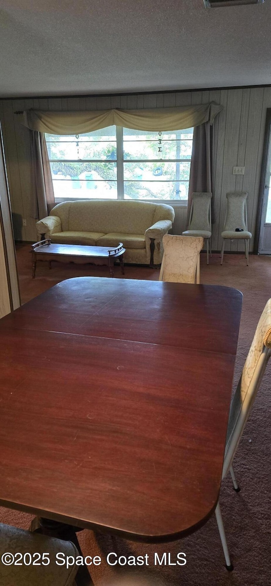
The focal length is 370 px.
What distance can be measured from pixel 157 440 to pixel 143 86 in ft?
16.4

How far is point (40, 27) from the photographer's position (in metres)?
2.70

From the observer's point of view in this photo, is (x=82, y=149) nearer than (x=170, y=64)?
No

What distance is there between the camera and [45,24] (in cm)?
264

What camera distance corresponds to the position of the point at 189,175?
5.54 m

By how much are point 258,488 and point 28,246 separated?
5419 mm

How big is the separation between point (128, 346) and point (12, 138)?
579cm

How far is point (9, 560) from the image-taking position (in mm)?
858

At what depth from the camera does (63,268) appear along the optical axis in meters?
5.05

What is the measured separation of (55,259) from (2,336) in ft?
10.1

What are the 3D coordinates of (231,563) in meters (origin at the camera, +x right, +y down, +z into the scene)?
(0.33, 0.93, 1.28)

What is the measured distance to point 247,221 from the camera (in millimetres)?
5457

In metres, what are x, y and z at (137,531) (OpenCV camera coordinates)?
(0.00, 0.43, 0.67)

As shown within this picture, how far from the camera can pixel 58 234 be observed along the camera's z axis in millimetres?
5191

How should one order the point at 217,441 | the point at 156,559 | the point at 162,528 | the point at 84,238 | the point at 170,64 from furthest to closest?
1. the point at 84,238
2. the point at 170,64
3. the point at 156,559
4. the point at 217,441
5. the point at 162,528

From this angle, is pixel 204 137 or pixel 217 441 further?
pixel 204 137

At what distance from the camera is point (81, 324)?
158cm

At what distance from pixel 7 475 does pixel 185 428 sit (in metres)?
0.43

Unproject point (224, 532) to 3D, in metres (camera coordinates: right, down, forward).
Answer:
(0.30, 0.82, 1.27)

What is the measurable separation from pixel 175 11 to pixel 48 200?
4.11 metres

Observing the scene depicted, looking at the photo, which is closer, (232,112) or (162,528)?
(162,528)

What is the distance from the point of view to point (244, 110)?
5.05 metres

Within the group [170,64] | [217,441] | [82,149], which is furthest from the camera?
[82,149]
